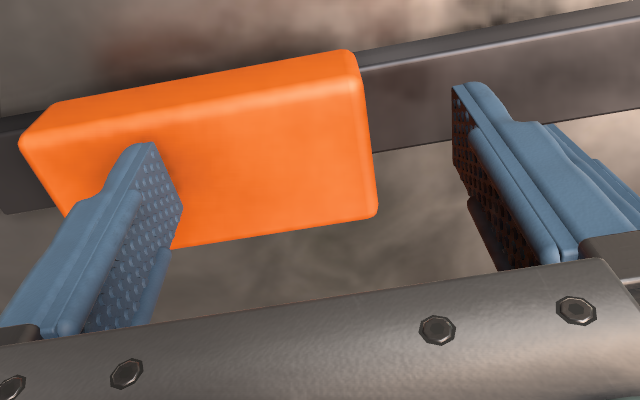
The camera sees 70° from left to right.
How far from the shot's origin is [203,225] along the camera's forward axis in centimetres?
17.7

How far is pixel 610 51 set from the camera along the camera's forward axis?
0.175 meters

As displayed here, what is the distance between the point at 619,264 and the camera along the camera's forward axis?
0.242 ft

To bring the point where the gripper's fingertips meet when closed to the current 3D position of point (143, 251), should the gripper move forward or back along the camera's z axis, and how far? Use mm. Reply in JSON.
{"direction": "back", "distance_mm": 23}

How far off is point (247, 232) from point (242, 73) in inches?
2.37

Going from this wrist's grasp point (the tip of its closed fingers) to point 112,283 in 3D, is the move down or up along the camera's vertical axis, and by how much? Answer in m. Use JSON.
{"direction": "down", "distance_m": 0.036}

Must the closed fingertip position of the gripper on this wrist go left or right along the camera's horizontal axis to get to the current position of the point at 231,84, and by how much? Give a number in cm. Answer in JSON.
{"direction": "left", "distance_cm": 2.6}

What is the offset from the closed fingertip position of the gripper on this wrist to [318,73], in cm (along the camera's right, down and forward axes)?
(0.4, -2.6, -0.1)

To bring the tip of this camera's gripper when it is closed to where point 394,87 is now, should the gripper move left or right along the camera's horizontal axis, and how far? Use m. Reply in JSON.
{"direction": "right", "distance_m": 0.034}

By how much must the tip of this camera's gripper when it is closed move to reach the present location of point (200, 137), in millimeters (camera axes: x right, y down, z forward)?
(-36, -5, 2)

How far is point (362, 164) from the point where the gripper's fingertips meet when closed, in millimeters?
22

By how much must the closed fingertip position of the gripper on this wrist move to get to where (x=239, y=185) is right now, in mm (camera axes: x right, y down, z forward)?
(-25, 11, 14)

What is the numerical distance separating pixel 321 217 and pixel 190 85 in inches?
2.68

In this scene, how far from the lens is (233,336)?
6.6 centimetres

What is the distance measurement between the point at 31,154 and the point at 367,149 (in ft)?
0.376

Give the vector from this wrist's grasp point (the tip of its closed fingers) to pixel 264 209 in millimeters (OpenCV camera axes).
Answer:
(-17, 20, 21)

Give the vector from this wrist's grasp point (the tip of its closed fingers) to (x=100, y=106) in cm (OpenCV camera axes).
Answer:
(-7.4, -1.7, 1.1)

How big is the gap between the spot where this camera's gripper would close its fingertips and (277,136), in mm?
12

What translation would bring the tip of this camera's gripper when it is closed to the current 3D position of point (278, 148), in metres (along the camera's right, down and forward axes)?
(-0.010, -0.001, 0.005)

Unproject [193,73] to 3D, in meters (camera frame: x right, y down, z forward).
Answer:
(-0.053, -0.053, 0.193)
